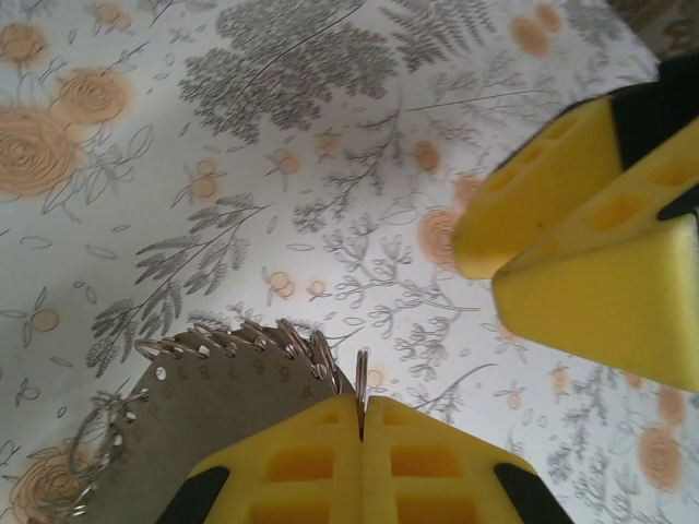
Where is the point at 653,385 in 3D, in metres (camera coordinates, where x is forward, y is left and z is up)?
(0.292, -0.209, -0.086)

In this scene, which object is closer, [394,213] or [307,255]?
[307,255]

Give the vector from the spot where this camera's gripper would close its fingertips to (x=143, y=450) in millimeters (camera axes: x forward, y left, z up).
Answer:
(63, 79, -35)

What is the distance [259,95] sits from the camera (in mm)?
241

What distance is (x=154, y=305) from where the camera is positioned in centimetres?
19.0

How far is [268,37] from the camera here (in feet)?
0.835

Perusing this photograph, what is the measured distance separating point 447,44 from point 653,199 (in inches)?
11.00

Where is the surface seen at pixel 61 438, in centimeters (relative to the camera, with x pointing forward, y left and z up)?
(16.4, 11.4, -6.8)

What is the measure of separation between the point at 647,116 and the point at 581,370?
0.196 meters

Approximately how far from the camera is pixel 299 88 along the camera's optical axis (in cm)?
25.2

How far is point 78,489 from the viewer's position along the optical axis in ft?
0.530

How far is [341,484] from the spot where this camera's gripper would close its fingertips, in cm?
3.4

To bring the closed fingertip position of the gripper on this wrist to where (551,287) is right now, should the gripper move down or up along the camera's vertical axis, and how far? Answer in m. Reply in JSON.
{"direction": "up", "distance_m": 0.029}

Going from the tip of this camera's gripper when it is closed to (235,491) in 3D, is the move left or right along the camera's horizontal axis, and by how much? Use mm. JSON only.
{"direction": "left", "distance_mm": 18}

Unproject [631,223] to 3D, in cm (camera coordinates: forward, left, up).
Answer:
(7.7, -5.1, 0.7)

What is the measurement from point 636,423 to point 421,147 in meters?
0.229

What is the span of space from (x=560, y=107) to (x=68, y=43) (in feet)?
1.107

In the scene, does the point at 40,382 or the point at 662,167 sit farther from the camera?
the point at 40,382

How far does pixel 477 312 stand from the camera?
25.4cm

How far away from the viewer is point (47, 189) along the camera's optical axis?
0.187m

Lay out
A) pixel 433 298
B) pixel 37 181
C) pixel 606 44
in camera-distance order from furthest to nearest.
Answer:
pixel 606 44, pixel 433 298, pixel 37 181

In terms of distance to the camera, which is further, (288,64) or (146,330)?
(288,64)

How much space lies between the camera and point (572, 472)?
0.812 feet

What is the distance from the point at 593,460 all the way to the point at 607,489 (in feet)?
0.061

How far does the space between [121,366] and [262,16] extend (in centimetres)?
21.4

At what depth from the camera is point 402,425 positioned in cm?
7.7

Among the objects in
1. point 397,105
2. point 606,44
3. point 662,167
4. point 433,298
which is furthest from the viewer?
point 606,44
